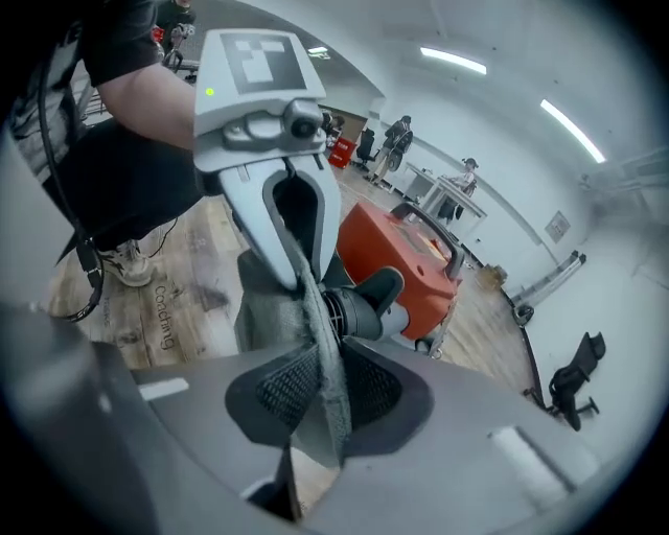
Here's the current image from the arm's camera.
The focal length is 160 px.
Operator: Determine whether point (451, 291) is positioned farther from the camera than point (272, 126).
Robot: Yes
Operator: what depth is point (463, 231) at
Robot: 311 cm
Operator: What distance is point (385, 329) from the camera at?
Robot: 15 cm
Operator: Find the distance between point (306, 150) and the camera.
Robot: 12 cm
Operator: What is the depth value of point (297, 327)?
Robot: 10 cm
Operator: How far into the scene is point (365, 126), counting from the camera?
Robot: 387 cm
